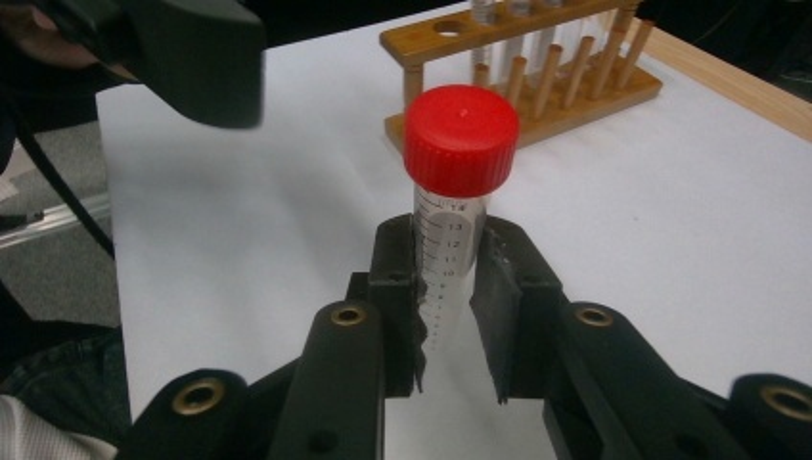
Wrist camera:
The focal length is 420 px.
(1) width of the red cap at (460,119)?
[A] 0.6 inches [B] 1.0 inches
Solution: [A]
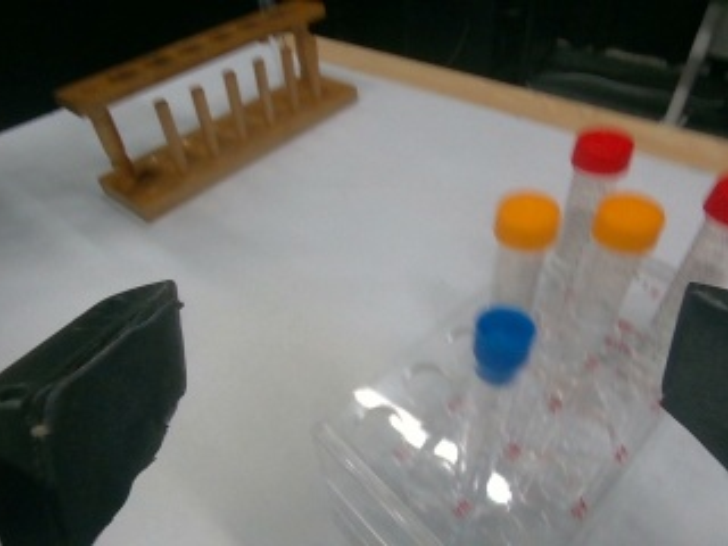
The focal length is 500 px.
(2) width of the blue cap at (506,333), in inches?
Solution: 0.5 inches
